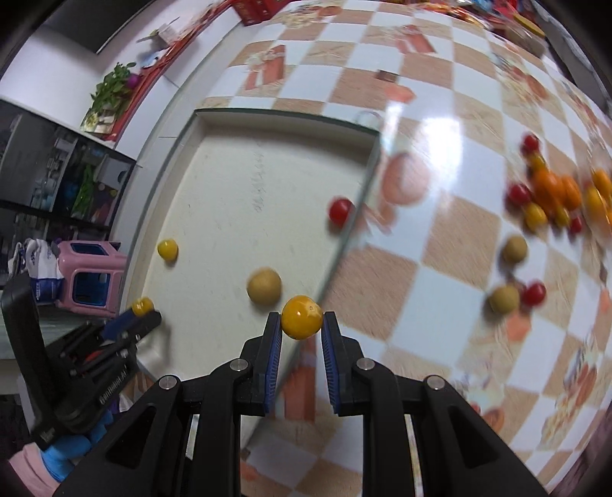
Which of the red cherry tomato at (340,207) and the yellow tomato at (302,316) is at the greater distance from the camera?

red cherry tomato

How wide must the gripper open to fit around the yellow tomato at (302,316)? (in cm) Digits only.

2.1

